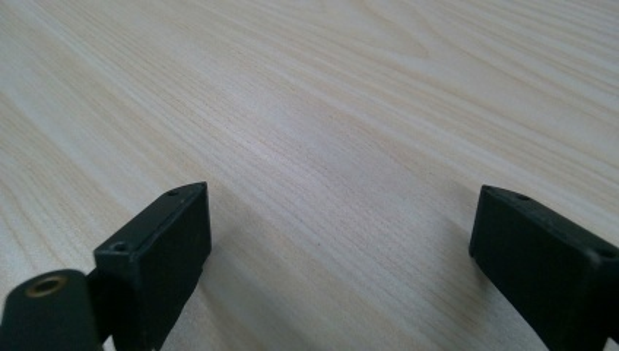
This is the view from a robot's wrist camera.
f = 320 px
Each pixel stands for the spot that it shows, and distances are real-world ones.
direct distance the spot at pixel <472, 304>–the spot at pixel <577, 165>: 2.7 inches
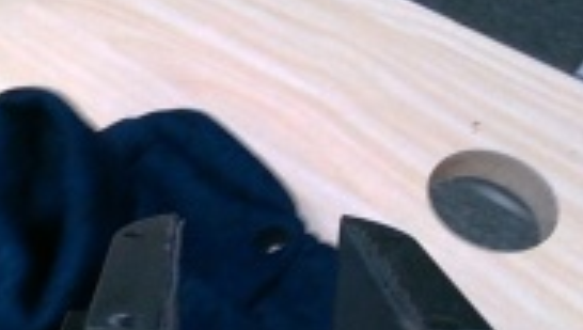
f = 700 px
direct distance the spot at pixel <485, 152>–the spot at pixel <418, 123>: 1.2 inches
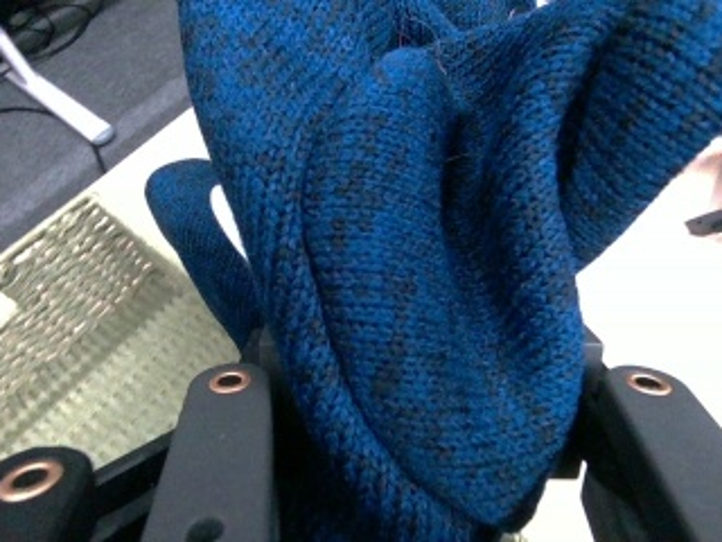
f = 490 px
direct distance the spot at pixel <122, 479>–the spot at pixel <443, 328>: 1.9 inches
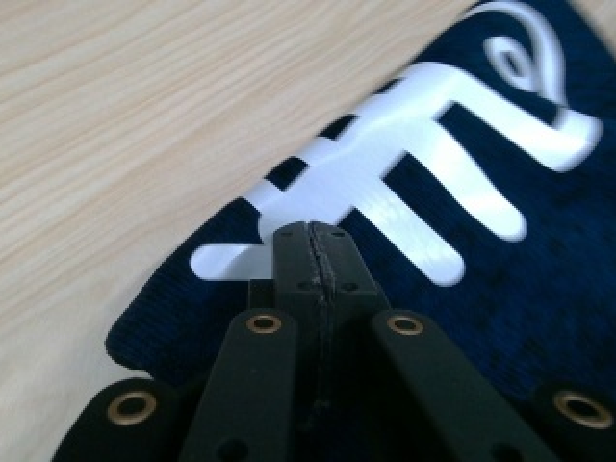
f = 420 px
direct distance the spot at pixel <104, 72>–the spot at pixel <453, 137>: 6.1 inches
